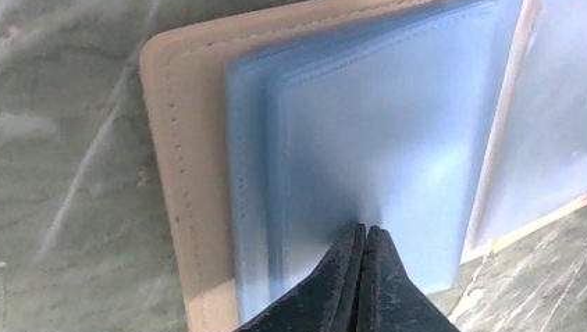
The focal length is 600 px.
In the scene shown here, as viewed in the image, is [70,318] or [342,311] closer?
[342,311]

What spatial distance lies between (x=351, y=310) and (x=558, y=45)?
0.10 metres

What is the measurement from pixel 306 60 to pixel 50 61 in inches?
1.67

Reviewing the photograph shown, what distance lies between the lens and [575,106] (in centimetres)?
16.7

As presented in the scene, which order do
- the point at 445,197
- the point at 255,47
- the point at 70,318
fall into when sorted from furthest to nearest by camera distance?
1. the point at 445,197
2. the point at 70,318
3. the point at 255,47

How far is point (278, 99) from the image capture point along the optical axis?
0.375 feet

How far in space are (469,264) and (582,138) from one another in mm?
59

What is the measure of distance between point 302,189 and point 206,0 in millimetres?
46

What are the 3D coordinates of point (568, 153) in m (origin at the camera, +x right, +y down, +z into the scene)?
(0.088, -0.004, 0.182)

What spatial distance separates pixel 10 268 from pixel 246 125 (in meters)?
0.05

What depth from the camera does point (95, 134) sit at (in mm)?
111

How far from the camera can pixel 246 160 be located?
0.403 feet

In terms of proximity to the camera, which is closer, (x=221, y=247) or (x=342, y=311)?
(x=342, y=311)

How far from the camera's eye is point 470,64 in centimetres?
13.4

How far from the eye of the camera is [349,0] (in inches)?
4.55

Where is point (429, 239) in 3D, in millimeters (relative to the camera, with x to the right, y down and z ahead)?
(39, 21, 169)

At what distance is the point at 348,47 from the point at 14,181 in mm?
63

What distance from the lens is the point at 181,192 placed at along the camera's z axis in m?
0.12

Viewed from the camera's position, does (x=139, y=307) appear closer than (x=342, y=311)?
No

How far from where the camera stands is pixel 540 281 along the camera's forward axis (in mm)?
248

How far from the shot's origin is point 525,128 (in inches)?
6.39

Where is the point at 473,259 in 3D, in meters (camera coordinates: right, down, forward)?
(0.062, 0.032, 0.201)

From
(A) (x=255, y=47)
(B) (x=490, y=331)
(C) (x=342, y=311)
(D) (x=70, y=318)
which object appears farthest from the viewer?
(B) (x=490, y=331)
